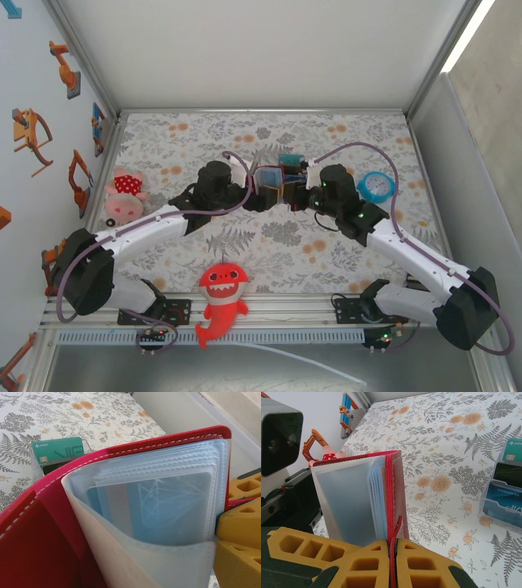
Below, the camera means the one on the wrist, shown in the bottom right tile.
Input: Which is the far one, the card holder at column 356, row 500 or the point at column 418, row 558?
(1) the card holder at column 356, row 500
(2) the point at column 418, row 558
Output: 1
Input: At what distance from the camera does the point at column 437, row 541 appear?
(1) 29.8 centimetres
(2) 49.6 centimetres
Output: 1
Input: How far into the scene is the point at column 421, row 493, counting from the camera?
(1) 59.3 centimetres
(2) 36.8 centimetres
(3) 95.8 centimetres
(4) 154.6 centimetres
Output: 2
Input: distance from camera to the point at column 472, row 419?
(1) 39.8 centimetres
(2) 80.4 centimetres
Output: 1
Input: What depth would a depth sensor at the camera report for the point at column 285, row 411?
(1) 6.8 centimetres
(2) 10.7 centimetres
Output: 2
Input: Distance of the point at column 430, row 551 from the lens?
(1) 7.6 centimetres
(2) 4.0 centimetres
(3) 14.5 centimetres
Output: 1
Input: Estimate the camera's range to the point at column 376, row 558.
(1) 7.1 centimetres
(2) 3.9 centimetres
Output: 1
